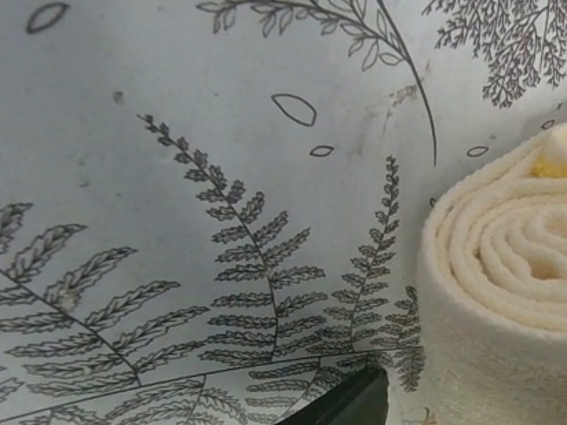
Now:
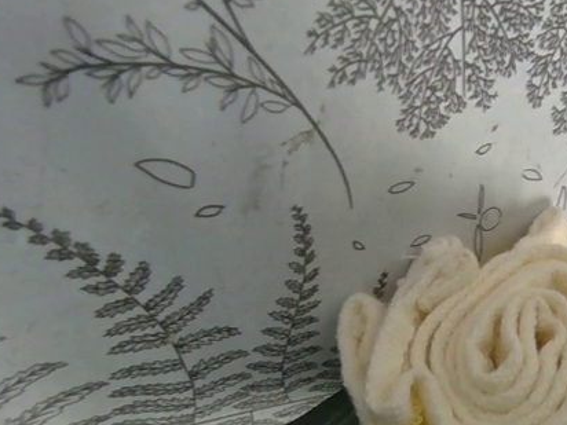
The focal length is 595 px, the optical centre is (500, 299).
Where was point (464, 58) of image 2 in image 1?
[545, 36]
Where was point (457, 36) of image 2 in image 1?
[542, 15]
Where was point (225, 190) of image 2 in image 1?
[337, 132]
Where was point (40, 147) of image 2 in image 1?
[202, 70]
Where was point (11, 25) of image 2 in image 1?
out of view
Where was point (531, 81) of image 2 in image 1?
out of view
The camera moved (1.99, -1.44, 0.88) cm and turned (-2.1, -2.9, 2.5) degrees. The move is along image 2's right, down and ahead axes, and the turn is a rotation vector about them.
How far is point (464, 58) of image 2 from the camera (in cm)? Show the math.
In image 1: (545, 36)
Lens distortion: small
Without the rotation = (545, 36) rotated by (2.1, 2.9, -2.5) degrees = (564, 6)
Shift in x = 564 - 464 = 100 px
Pixels from centre = 564 - 500 = 64 px
Depth = (focal length × move right - pixels from centre × move ahead) / shift = (595 × 1.99 - 64 × 0.88) / 100 = (1184.05 - 56.32) / 100 = 1127.73 / 100 = 11.3 cm
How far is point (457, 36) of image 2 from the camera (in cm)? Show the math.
In image 1: (542, 15)
Lens distortion: small
Without the rotation = (542, 15) rotated by (2.1, 2.9, -2.5) degrees = (560, -16)
Shift in x = 560 - 457 = 103 px
Pixels from centre = 560 - 500 = 60 px
Depth = (focal length × move right - pixels from centre × move ahead) / shift = (595 × 1.99 - 60 × 0.88) / 103 = (1184.05 - 52.8) / 103 = 1131.25 / 103 = 11.0 cm
